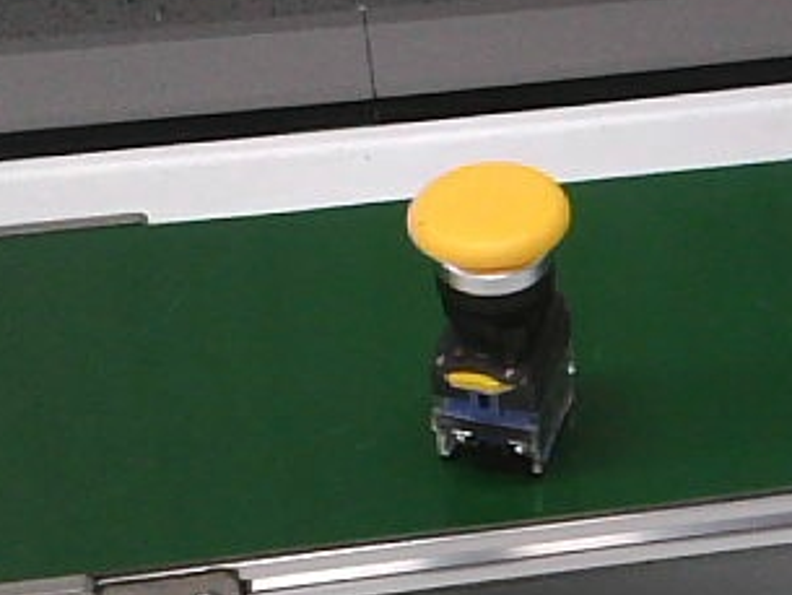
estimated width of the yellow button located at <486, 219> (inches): 1.5
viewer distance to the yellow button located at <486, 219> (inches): 11.4
